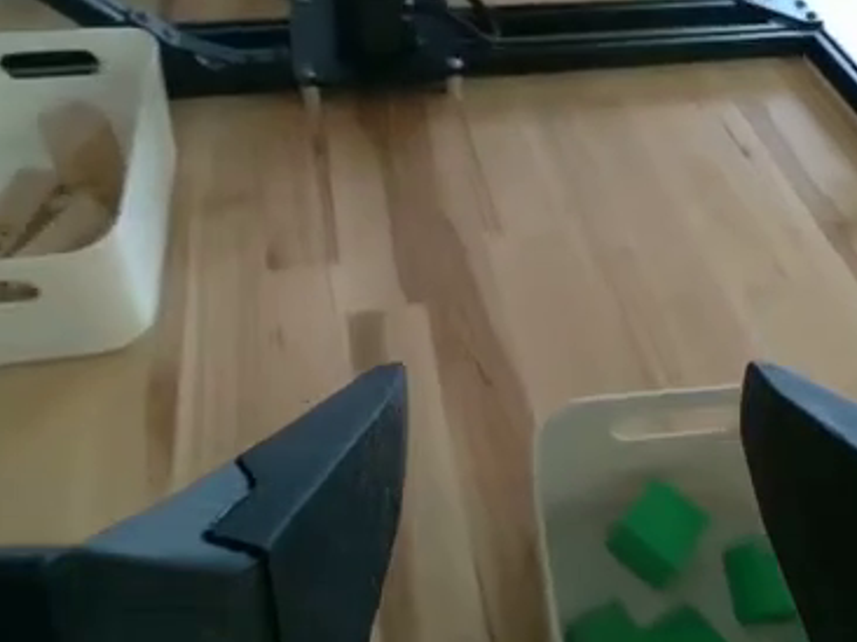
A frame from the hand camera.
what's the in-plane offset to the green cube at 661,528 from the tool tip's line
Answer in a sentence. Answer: To point right at the green cube at 661,528, I need to shift 52 mm right and 162 mm down.
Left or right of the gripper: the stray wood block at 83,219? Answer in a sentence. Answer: Compared with the jaws, the stray wood block at 83,219 is off to the left.
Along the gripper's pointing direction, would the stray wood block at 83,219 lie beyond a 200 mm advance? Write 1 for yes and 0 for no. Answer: 1
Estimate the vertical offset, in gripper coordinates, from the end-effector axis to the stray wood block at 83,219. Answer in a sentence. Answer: The TCP, moving up or down in the gripper's own frame to center on the stray wood block at 83,219, needs to go 72 mm down.
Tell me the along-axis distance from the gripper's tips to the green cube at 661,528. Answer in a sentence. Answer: Along where the gripper points, the separation between its tips and the green cube at 661,528 is 166 mm.
